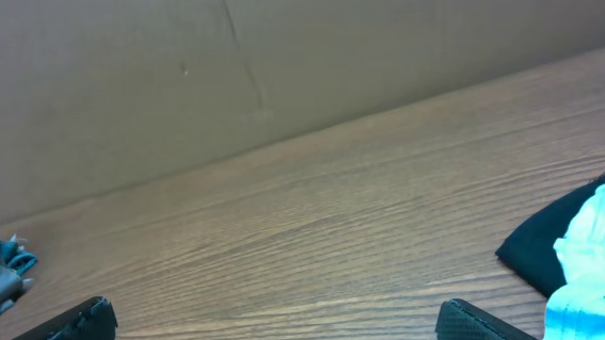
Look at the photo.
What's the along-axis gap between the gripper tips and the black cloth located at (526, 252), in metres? 0.150 m
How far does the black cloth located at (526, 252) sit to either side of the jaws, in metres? right: 0.193 m
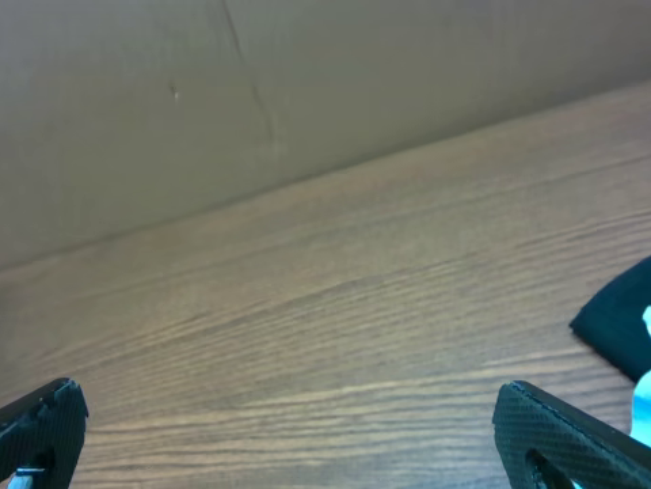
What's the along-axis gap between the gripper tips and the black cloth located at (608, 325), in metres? 0.150 m
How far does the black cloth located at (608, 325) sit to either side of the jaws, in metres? right: 0.193 m
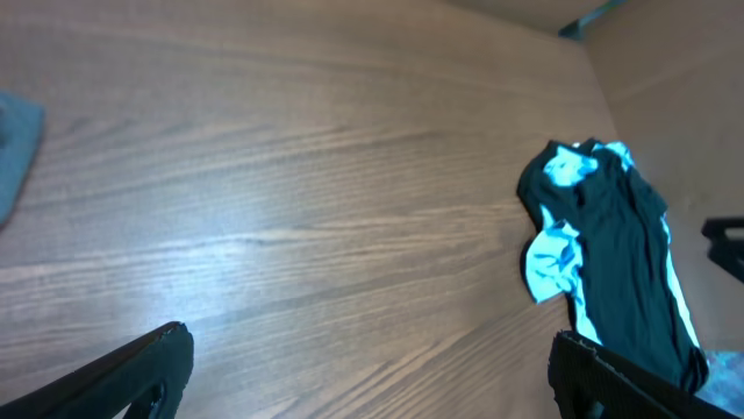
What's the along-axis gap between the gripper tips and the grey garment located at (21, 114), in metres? 0.203 m
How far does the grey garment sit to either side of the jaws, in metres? left: 0.255 m
